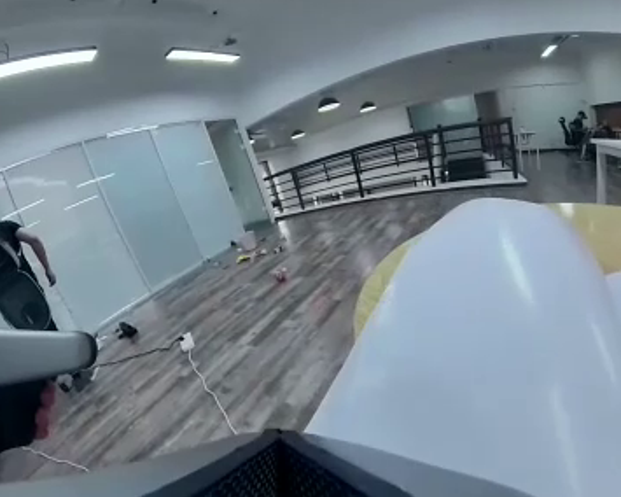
Tell me whether pixel <72, 459> is closer to the camera than pixel <95, 153>.
[A] No
[B] Yes
B
Depth-wise, pixel <214, 154> or pixel <72, 128>: which comes first?
[A] pixel <214, 154>
[B] pixel <72, 128>
B
In this picture, how far from the camera is pixel <95, 259>?
[A] 1.81 m
[B] 2.82 m
B
how far away is pixel <175, 95> from the camera in this shot
[A] 8.47 m
[B] 17.96 m
[C] 3.99 m
[D] 38.08 m
C
